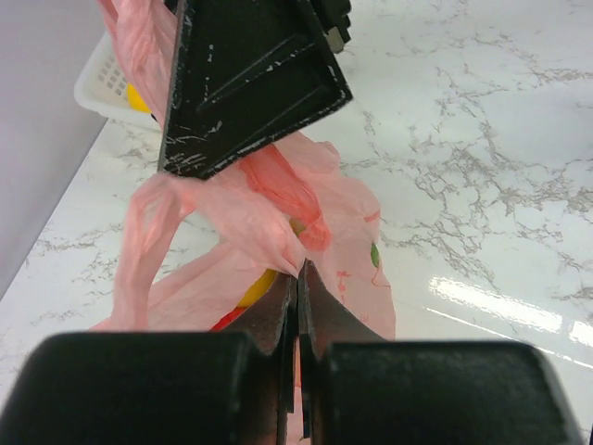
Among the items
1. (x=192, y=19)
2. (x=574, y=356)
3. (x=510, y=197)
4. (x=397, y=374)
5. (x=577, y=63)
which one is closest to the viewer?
(x=397, y=374)

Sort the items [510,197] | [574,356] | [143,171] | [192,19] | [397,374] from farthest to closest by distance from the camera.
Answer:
[143,171], [510,197], [574,356], [192,19], [397,374]

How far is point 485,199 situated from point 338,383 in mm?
425

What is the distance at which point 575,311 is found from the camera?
351 millimetres

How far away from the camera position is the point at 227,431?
0.032 metres

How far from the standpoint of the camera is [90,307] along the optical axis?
0.475 meters

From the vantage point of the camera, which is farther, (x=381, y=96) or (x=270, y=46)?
(x=381, y=96)

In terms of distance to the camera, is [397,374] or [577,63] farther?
[577,63]

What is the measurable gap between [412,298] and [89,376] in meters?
0.389

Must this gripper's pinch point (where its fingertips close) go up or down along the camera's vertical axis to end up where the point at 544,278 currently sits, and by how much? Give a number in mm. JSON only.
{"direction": "down", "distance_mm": 37}

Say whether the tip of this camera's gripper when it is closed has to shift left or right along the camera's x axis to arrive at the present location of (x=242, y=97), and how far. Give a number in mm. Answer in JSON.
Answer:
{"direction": "left", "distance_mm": 19}

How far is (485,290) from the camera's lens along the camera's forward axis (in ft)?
1.231

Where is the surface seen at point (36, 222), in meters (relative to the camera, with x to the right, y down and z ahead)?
(-0.398, -0.003, 0.539)

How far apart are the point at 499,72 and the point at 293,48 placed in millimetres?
436

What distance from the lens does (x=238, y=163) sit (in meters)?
0.151

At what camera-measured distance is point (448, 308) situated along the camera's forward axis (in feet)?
1.240

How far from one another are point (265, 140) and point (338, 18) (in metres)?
0.057

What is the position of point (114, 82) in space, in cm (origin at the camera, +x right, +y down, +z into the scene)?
(-25.9, -19.5, 49.7)

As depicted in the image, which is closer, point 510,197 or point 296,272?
point 296,272

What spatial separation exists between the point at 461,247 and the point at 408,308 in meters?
0.089

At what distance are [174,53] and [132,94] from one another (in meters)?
0.428

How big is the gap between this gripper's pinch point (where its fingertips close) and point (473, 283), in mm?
298

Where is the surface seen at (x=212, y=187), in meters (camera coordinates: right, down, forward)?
(-0.036, -0.014, 0.145)

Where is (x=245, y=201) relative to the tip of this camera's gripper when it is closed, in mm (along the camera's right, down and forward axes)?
(-20, -27, -7)

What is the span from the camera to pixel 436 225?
408 mm

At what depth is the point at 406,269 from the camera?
0.400 m

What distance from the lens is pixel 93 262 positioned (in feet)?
1.629
